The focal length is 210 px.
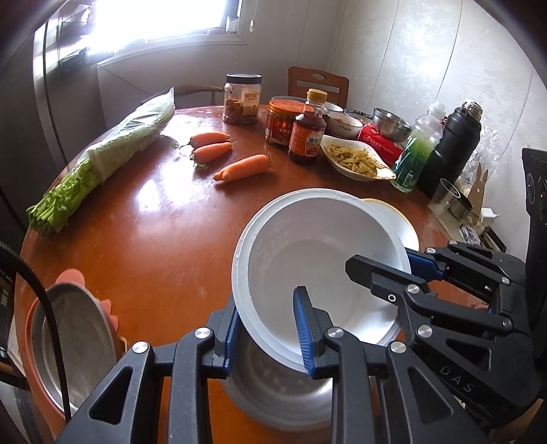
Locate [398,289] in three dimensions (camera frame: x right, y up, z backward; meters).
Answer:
(0.068, -0.027, -0.096)

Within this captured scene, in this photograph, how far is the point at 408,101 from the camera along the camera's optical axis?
2.300 ft

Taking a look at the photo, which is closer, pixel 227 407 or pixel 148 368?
pixel 148 368

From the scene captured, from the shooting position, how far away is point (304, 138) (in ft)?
1.169

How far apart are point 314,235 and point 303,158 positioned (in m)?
0.286

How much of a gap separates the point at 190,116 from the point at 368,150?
0.511 m

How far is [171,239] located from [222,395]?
195mm

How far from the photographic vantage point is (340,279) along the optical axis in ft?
0.507

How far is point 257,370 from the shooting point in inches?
6.68

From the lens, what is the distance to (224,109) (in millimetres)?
482

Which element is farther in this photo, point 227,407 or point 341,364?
point 227,407

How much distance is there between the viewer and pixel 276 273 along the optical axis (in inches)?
5.80

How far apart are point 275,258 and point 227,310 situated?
0.061 meters

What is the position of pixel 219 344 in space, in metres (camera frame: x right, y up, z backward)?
(-0.020, -0.042, -0.074)

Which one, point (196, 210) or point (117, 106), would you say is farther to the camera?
point (117, 106)

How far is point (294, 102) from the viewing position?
0.410 m

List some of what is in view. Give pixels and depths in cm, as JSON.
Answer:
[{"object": "steel bowl", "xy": [274, 396], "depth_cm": 15.2}, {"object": "counter", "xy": [144, 246], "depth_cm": 23.7}]

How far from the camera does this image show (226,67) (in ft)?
3.088
